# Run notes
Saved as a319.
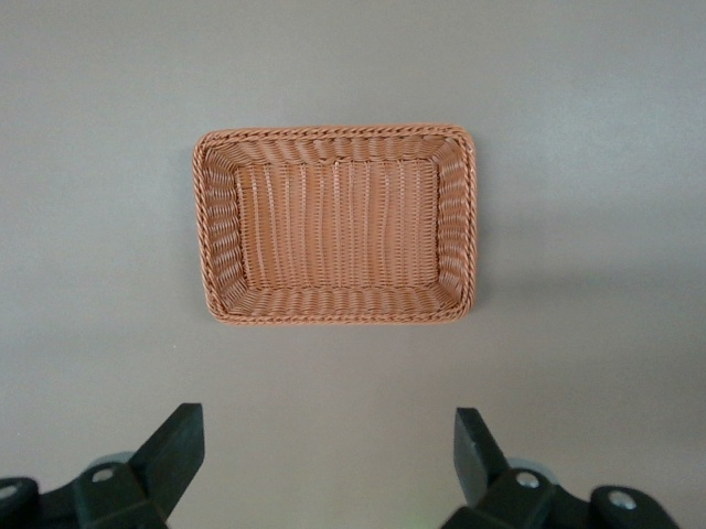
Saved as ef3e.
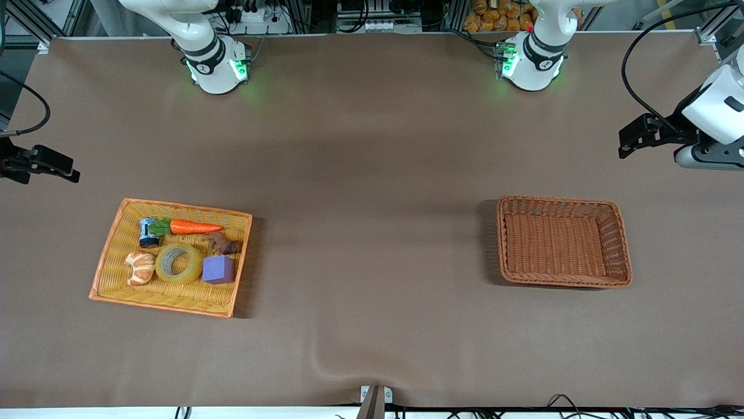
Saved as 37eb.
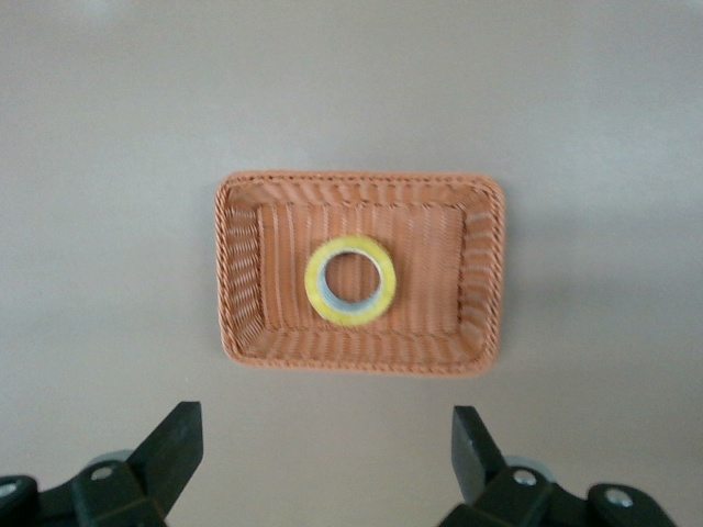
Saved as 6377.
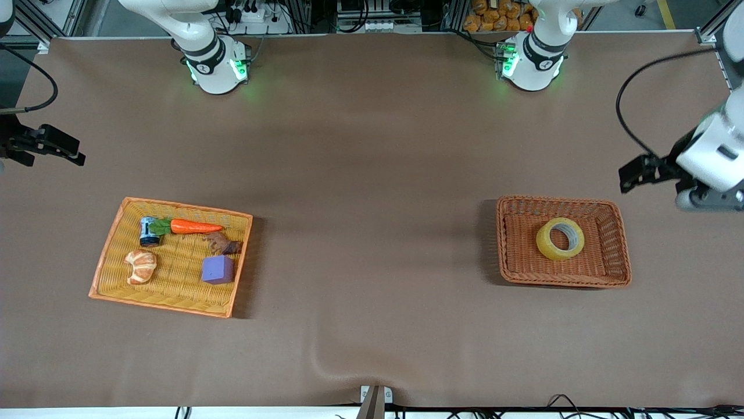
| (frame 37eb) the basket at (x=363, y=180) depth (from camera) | 50.2 cm |
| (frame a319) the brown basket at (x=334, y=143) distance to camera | 53.5 cm |
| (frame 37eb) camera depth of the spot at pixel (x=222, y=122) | 56.1 cm |
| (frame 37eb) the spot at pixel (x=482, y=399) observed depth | 59.0 cm |
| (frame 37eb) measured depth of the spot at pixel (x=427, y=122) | 54.3 cm |
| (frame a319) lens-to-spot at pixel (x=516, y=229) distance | 58.5 cm |
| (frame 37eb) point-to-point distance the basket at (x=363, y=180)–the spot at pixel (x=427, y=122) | 12.5 cm |
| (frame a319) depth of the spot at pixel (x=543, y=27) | 54.2 cm |
